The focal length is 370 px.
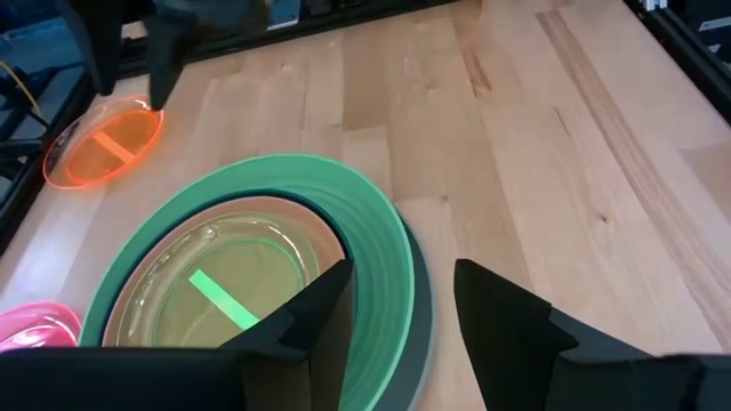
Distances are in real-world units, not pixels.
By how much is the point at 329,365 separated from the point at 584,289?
0.239m

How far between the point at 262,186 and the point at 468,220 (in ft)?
0.591

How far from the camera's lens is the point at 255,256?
29.9 centimetres

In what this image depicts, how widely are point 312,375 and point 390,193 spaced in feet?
0.903

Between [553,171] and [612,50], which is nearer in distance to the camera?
[553,171]

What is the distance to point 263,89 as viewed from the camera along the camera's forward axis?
1.500 feet

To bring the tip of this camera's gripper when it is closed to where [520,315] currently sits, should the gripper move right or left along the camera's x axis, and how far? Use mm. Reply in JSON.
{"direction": "right", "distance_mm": 19}

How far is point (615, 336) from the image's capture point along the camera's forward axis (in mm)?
232

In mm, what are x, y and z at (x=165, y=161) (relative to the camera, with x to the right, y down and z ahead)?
(-234, -55, 422)

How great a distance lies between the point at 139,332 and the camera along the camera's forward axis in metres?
0.269

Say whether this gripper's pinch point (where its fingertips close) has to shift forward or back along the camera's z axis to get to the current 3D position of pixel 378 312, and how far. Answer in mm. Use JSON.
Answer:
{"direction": "forward", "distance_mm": 138}

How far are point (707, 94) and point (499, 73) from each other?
0.177 meters

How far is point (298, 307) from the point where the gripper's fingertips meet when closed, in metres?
0.044

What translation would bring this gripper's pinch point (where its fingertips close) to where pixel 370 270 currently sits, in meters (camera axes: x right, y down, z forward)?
(-0.009, 0.025, 0.161)

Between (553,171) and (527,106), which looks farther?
(527,106)

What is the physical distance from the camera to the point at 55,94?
2.284 meters

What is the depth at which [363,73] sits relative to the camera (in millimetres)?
432

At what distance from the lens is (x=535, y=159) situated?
31.7 cm

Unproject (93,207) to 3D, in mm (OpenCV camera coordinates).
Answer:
(-304, -2, 404)

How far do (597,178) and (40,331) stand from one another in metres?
0.494

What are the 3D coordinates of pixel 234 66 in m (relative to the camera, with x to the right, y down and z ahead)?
(-0.182, -0.194, 0.501)

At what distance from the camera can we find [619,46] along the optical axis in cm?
37.0

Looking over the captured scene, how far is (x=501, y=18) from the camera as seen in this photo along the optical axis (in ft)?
1.423

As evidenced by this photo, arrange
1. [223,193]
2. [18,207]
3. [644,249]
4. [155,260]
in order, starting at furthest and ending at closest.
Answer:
[18,207]
[223,193]
[155,260]
[644,249]

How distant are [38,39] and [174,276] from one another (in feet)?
12.234

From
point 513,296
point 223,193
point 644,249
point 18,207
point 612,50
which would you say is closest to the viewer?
point 513,296
